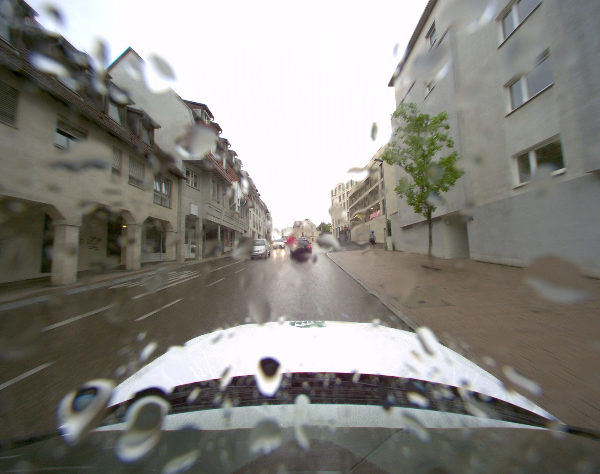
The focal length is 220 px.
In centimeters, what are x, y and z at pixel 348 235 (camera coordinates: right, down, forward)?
(940, -13, 4717)

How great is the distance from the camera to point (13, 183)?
273 inches

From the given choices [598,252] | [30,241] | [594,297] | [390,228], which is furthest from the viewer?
[390,228]

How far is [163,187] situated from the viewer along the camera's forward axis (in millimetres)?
15136

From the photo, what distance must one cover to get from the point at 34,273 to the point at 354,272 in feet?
46.0

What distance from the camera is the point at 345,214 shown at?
72997 mm

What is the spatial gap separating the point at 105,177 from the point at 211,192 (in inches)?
361

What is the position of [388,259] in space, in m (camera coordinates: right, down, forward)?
(4.84, 1.37, 12.97)

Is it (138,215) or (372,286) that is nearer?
(372,286)

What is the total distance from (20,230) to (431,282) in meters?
16.0

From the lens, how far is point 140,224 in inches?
486

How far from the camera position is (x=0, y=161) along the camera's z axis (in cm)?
666

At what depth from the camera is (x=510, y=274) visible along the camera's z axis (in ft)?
22.6

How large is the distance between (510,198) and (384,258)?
21.2ft

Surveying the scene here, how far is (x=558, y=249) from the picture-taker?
268 inches

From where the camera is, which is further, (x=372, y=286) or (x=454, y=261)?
(x=454, y=261)

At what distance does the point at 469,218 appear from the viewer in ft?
34.3

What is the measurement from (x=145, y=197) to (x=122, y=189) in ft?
5.53

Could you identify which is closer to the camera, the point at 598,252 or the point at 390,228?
the point at 598,252

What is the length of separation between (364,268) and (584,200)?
22.3 feet

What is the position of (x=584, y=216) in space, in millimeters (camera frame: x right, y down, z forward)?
(7685, -507, 6156)

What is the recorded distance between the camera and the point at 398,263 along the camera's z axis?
11.1 m

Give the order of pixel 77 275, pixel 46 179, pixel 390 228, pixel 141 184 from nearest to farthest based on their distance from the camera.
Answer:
pixel 46 179 → pixel 77 275 → pixel 141 184 → pixel 390 228
